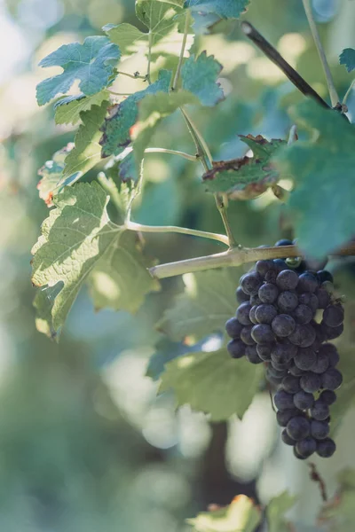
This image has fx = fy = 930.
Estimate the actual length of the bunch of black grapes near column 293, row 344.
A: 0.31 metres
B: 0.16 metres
B
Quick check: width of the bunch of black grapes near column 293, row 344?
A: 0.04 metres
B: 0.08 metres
B
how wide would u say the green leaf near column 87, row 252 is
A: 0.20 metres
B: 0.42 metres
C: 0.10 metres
C
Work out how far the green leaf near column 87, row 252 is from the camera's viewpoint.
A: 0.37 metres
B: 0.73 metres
B
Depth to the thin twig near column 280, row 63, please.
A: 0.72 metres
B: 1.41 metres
A
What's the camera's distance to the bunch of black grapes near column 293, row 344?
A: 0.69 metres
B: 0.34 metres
A
